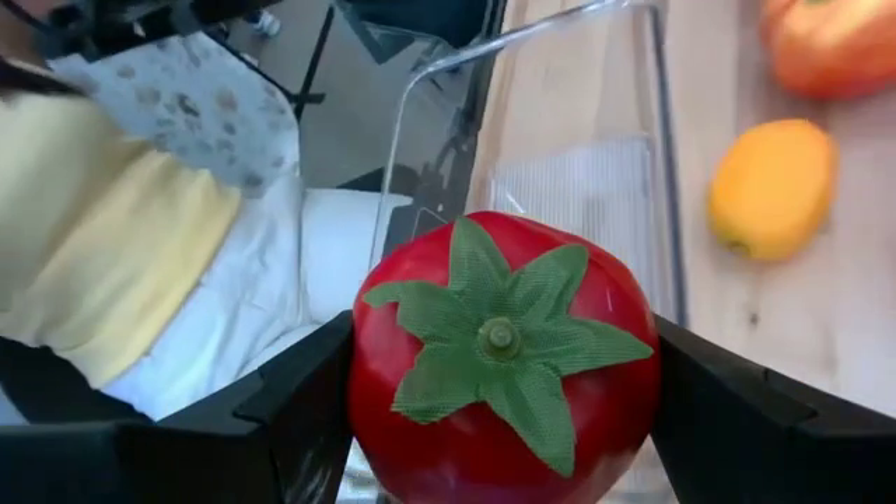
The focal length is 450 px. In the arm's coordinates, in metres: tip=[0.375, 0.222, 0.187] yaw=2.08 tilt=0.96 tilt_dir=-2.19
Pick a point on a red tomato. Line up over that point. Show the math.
Red tomato: pixel (504, 366)
Going straight down, the gripper lands at: (499, 334)
Gap right in the image ~ 0.012 m
Gap up in the image ~ -0.014 m
Image right, in the arm's axes = (cos(yaw), sin(yaw)) = (cos(2.08), sin(2.08)) = (-0.487, 0.873)
Image up, in the arm's axes = (-sin(yaw), cos(yaw)) = (-0.873, -0.487)
Move = gap right * image right + gap up * image up = 0.012 * (-0.487, 0.873) + (-0.014) * (-0.873, -0.487) = (0.006, 0.017) m
New position = tip + move = (0.375, 0.222) + (0.006, 0.017) = (0.381, 0.239) m
Distance to move = sqrt(0.006**2 + 0.017**2) = 0.018 m
Lined up to begin with (within 0.02 m)? 0.018 < 0.02, so yes
